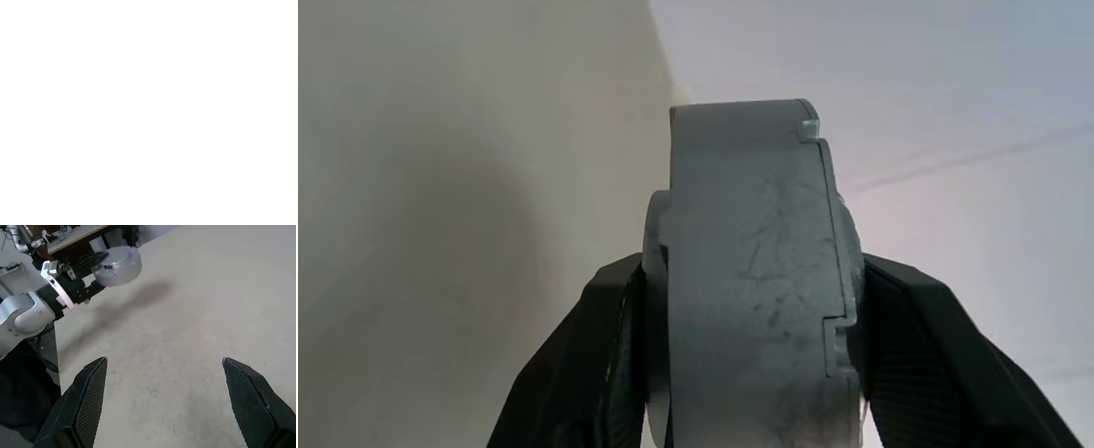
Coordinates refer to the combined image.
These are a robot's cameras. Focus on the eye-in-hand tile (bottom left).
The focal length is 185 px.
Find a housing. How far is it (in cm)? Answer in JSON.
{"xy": [116, 265], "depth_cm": 27.1}
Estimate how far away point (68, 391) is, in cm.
7.4
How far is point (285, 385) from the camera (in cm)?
17.5
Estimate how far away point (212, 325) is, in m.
0.27
